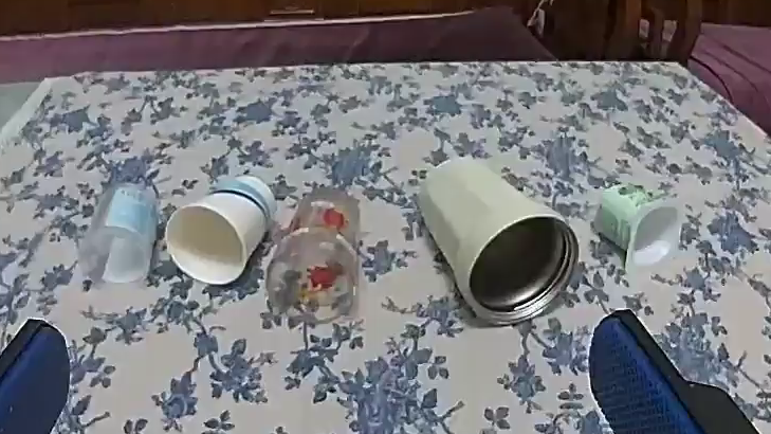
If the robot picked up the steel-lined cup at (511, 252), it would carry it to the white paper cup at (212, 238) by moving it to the left in the frame.
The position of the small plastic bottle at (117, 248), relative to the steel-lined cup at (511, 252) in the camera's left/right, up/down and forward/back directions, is 31.1 centimetres left, 0.2 centimetres up and 0.1 centimetres forward.
